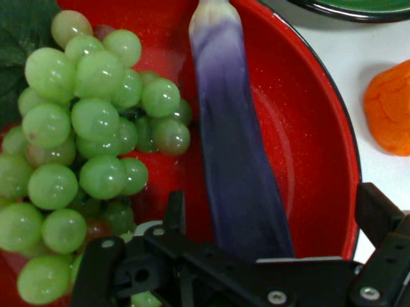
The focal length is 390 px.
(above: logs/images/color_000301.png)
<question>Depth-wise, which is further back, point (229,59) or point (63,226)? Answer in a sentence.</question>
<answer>Point (229,59) lies farther out.</answer>
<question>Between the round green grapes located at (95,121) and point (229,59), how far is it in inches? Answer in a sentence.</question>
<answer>It comes to 3.1 inches.</answer>
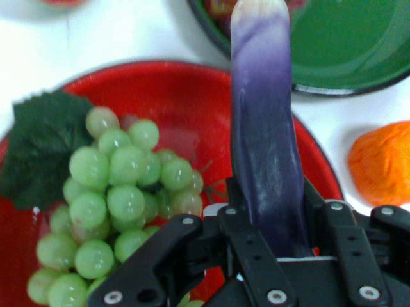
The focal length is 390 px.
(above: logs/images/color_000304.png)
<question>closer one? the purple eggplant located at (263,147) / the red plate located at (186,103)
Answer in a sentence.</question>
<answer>The purple eggplant is nearer the lens.</answer>
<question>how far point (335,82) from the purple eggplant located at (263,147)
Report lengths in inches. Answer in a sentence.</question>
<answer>I'd say 5.7 inches.</answer>
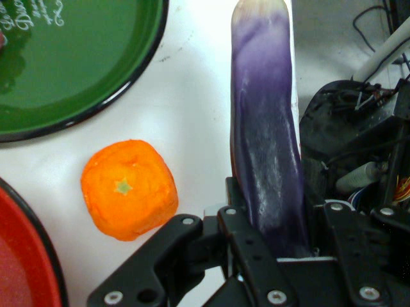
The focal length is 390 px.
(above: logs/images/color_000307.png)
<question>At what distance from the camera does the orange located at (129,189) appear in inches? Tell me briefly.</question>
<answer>Roughly 8.9 inches.</answer>
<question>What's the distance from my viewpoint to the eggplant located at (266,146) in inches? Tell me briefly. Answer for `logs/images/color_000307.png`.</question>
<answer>6.7 inches, roughly.</answer>
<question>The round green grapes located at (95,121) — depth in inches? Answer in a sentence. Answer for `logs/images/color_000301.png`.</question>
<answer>I'd estimate 6.4 inches.</answer>
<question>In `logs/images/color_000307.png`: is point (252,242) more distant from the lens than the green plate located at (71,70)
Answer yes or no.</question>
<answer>No.</answer>
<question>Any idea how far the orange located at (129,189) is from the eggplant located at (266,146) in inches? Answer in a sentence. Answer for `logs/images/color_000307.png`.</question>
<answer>I'd say 3.6 inches.</answer>
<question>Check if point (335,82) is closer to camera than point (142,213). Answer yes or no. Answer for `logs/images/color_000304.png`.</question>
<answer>No.</answer>
